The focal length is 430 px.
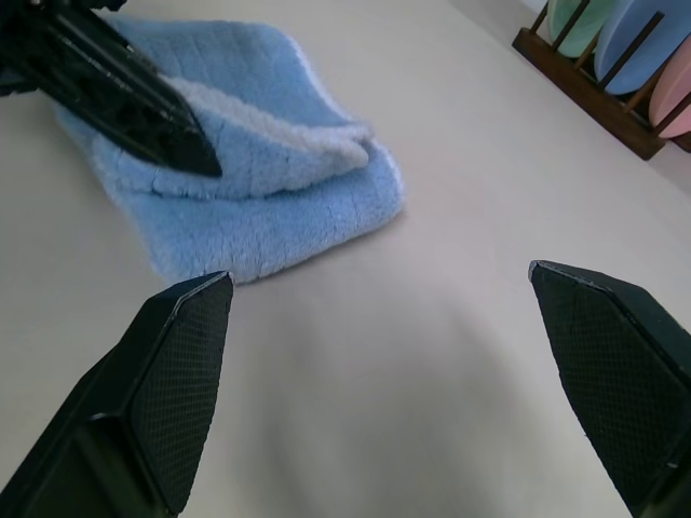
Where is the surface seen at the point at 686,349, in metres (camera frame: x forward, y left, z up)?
(0.062, -0.051, -0.013)

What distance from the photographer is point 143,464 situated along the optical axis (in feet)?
0.198

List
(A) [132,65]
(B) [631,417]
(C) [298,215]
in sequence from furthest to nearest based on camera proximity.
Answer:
(C) [298,215] → (A) [132,65] → (B) [631,417]

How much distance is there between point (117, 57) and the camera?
5.51 inches

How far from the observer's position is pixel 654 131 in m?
0.398

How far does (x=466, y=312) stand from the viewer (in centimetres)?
20.3

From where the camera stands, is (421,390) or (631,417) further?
(421,390)

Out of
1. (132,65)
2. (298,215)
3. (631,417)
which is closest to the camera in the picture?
(631,417)

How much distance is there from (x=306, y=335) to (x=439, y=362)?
5.8 cm

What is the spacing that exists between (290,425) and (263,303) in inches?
1.93

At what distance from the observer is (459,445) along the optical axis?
0.516 feet

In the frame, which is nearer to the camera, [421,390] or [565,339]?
[565,339]

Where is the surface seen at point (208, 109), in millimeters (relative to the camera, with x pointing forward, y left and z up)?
(162, 50, 57)

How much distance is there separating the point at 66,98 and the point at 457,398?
0.182 metres

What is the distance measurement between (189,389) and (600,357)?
7.3 cm

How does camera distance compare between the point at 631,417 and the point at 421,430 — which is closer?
the point at 631,417

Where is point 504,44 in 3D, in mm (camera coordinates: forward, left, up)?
(484, -189, 245)

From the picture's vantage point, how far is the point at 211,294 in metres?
0.088

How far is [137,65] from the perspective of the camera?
0.472 ft

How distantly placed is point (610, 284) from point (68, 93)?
0.170 m

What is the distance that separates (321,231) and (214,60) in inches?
4.28

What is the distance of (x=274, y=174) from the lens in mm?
180

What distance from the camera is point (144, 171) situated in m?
0.170
